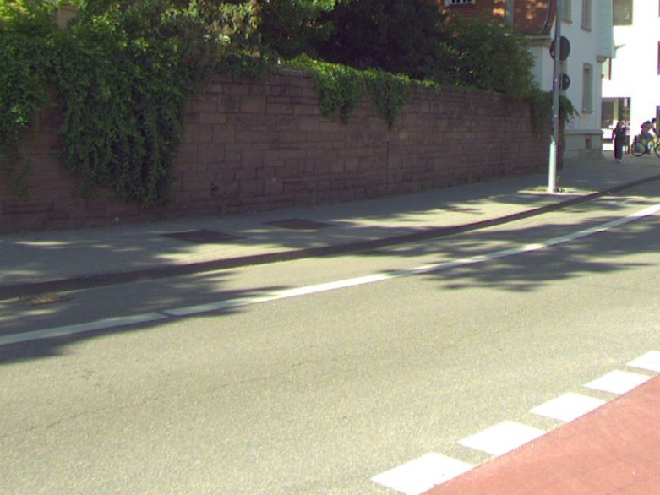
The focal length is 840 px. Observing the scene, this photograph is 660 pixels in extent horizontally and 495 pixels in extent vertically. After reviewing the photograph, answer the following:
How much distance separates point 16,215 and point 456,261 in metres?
5.75

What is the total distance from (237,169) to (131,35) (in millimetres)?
2827

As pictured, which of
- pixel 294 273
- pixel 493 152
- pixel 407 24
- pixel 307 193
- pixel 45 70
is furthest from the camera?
pixel 493 152

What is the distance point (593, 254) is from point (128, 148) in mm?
6391

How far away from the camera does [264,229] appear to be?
12.1m

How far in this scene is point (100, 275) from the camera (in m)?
8.80

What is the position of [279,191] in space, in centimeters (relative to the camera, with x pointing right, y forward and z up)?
(-90, 1460, 94)

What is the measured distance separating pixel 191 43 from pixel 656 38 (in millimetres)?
42527

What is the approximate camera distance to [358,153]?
16.5m

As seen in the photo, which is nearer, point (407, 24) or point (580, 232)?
point (580, 232)

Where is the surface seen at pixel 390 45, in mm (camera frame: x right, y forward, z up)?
(1611, 21816, 5120)

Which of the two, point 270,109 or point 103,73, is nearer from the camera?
point 103,73

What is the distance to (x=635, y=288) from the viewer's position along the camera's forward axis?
8.64 metres

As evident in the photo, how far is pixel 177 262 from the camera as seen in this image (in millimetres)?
9511

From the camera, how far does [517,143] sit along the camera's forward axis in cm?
2459

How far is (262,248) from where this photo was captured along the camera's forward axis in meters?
10.5

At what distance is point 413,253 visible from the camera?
11.0 m

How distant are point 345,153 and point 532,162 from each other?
11434 millimetres

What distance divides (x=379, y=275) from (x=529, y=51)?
646 inches

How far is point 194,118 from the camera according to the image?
12800 mm

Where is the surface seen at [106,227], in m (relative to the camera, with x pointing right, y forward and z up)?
(-3.09, 11.49, 0.26)

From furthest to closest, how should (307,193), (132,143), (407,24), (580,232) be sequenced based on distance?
(407,24), (307,193), (580,232), (132,143)

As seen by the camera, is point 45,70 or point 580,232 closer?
point 45,70
